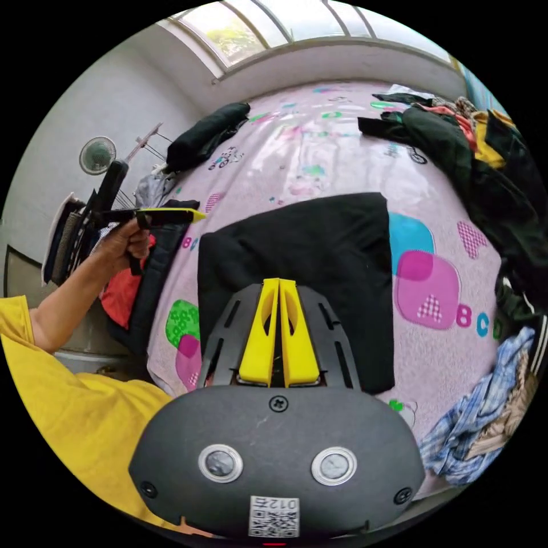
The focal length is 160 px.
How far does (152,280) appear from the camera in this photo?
0.42 metres

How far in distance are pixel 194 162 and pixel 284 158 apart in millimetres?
603

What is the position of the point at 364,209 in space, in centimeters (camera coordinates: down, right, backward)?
(-11.8, 15.2, -23.3)

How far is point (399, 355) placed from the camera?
183mm

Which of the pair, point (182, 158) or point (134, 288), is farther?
point (182, 158)

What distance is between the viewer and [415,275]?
205 millimetres

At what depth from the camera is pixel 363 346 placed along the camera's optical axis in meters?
0.19

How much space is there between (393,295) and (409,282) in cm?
3.8

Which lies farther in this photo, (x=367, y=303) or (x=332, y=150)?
(x=332, y=150)

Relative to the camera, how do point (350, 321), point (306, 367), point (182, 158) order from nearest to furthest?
point (306, 367) → point (350, 321) → point (182, 158)

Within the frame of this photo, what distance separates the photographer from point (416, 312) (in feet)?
0.62

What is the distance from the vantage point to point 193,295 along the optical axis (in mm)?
365

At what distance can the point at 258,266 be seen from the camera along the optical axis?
29.1cm

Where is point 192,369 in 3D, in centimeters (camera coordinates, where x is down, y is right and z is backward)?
(20.6, -18.9, -30.3)

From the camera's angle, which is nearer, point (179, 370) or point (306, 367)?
point (306, 367)

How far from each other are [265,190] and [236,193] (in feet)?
0.33

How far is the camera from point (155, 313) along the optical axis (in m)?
0.43

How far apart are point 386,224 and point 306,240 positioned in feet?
0.47

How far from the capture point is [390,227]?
0.24 m

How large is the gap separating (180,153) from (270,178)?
0.67 meters

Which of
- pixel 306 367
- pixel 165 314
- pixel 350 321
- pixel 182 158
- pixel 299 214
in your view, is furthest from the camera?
pixel 182 158

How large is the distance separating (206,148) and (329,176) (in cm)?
72.1

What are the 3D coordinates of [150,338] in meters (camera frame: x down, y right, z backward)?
(0.190, -0.400, -0.405)
